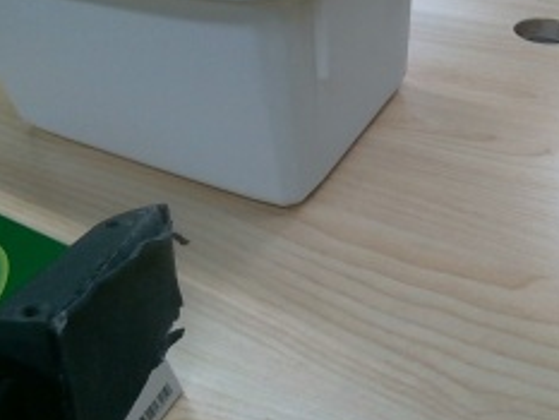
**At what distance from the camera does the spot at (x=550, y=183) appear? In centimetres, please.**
26.1 cm or so.

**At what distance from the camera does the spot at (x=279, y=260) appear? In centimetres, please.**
25.0 cm or so.

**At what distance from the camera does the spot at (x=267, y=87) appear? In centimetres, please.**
22.1 cm or so.

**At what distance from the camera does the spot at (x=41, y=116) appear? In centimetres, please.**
34.2 cm or so.

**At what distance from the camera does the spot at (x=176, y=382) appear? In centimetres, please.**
20.5 cm or so.

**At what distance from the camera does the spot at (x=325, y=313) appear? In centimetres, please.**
22.3 cm or so.

